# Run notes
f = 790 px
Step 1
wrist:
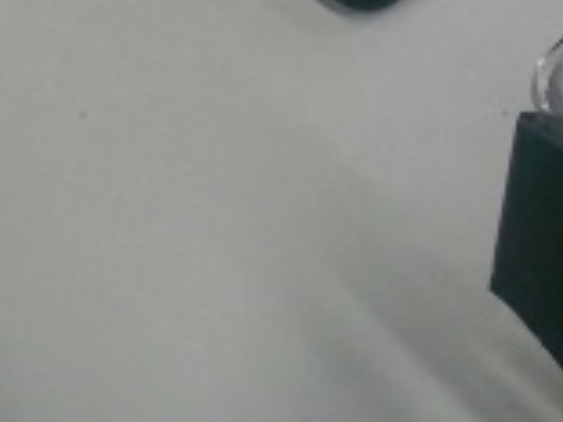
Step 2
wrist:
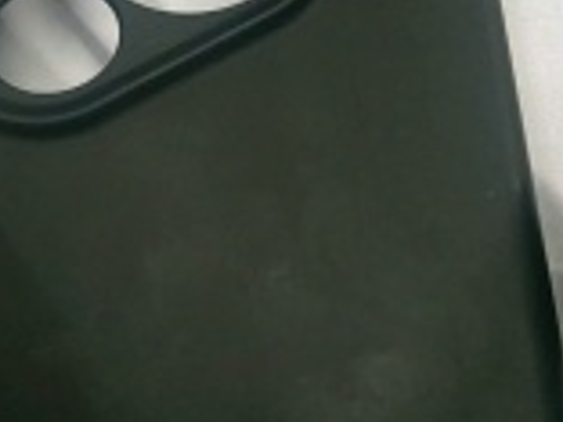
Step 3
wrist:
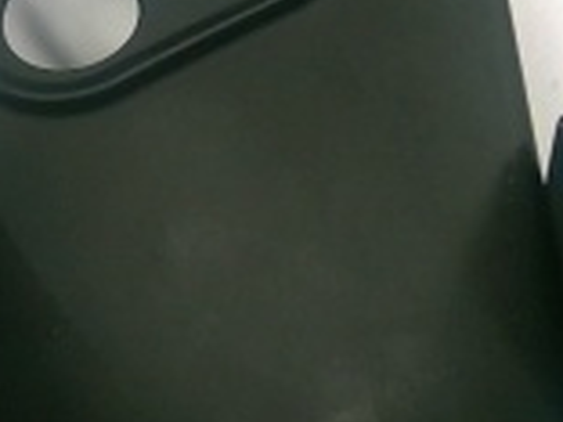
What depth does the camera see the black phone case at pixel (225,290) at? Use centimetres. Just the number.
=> 8.1
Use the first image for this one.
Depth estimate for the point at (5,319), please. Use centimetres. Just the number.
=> 19.2
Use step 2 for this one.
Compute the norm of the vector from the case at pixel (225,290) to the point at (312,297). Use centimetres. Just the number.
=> 1.0
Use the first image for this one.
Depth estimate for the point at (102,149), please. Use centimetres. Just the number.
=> 21.2
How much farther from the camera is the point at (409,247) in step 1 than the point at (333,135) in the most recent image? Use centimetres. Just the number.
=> 9.2
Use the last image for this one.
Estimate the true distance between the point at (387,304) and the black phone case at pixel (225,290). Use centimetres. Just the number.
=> 1.7
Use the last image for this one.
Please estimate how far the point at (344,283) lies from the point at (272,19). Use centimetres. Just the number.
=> 3.3
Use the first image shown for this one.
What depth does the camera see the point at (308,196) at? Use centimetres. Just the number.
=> 19.3
